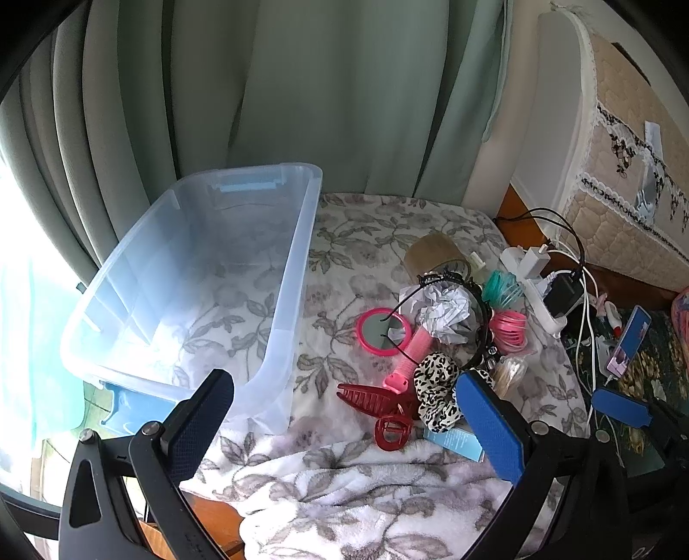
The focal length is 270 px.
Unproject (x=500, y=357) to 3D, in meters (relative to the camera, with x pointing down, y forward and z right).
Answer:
(0.092, 0.330, 0.231)

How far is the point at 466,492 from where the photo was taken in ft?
0.565

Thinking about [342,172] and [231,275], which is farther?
[342,172]

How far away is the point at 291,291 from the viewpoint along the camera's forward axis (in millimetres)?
206

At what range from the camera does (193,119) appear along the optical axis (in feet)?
1.137

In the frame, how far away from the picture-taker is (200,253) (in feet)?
1.423

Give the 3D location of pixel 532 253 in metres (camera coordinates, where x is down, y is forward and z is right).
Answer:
(-0.073, 0.379, 0.339)

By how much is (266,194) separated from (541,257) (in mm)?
479

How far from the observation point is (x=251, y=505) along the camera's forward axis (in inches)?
7.73

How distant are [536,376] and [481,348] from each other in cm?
12.1

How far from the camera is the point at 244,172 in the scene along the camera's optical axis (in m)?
0.357

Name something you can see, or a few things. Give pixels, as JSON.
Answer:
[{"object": "quilted mattress", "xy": [625, 172]}, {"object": "clear plastic bin", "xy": [276, 302]}]

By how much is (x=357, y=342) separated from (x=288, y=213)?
0.767 feet

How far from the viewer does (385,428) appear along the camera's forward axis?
0.822 feet

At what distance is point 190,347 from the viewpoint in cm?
33.7

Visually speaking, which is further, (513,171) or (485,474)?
(513,171)

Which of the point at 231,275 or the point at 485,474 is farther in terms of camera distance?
the point at 231,275

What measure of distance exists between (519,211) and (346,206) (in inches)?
16.47
